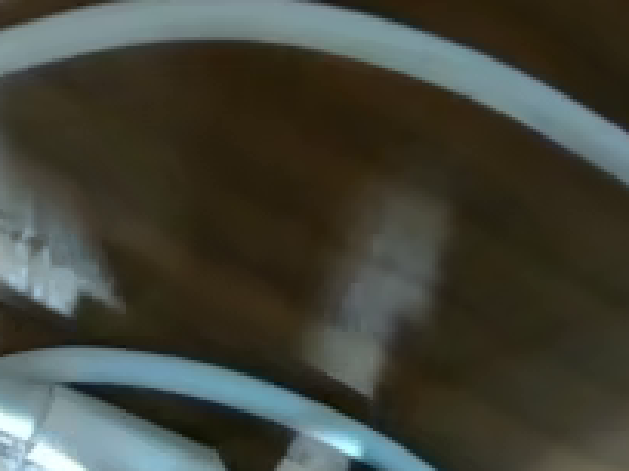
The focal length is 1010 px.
What distance separates the spot at pixel (288,352) from the camera, in centimetres? Digits only. -> 8.4
Can you tell how far the spot at pixel (29,124) is from the camera, in centimetres? Digits only. -> 7.2
What distance separates the spot at pixel (29,367) from the camera, in centimetres? Digits only. -> 8.3
Check whether the distance from the camera to the spot at pixel (235,263) exceeds 10cm. Yes or no? -> No
How far away from the viewer does the spot at pixel (547,287) sit, in centimetres? Digits only. -> 8.0
Distance of the spot at pixel (177,432) from the lens, in centimetres? Digits only. -> 8.8
How far into the scene is the spot at pixel (627,1), counting from the camera, in centimetres? Digits only. -> 6.7
